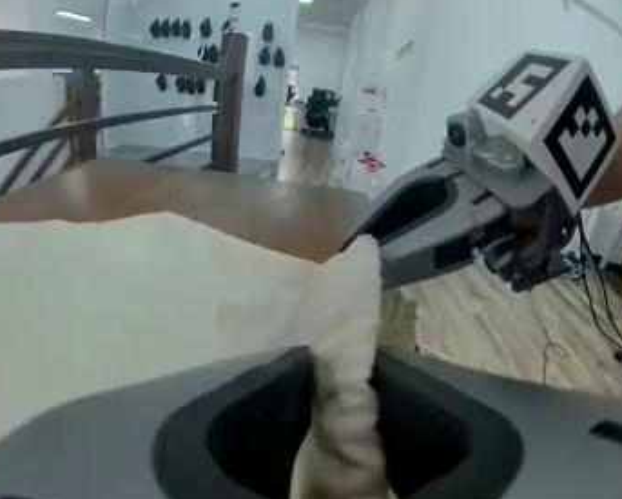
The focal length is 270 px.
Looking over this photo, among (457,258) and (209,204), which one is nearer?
(457,258)

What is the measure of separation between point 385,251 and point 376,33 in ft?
11.21

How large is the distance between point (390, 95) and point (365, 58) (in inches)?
33.58

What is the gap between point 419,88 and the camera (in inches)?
61.52

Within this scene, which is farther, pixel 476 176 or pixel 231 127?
pixel 231 127

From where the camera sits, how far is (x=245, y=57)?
1.55 meters

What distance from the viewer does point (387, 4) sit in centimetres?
229.6

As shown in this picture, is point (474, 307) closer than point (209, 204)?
No

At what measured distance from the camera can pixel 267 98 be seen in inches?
126.29

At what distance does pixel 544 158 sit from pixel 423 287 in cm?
162.8

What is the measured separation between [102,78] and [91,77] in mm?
1759

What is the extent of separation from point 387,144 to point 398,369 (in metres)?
2.42

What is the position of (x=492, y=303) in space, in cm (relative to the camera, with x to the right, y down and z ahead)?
(110.4, 36.3, 148.2)

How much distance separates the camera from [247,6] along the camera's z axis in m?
2.60

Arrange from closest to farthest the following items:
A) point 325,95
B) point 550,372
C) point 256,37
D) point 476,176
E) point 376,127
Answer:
point 476,176 < point 550,372 < point 376,127 < point 256,37 < point 325,95

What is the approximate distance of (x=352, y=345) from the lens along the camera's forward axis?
0.10 metres

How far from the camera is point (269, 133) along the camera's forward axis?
3.45 meters

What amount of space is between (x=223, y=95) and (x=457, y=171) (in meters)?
1.68

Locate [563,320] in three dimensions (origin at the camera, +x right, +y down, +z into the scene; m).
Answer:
(1.580, 0.506, 1.335)

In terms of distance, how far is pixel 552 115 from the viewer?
9.6 cm

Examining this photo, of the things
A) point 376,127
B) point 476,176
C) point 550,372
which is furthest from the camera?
point 376,127

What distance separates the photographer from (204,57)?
2.95 meters

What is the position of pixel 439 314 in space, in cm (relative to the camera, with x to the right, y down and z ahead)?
(69.6, 37.1, 139.8)
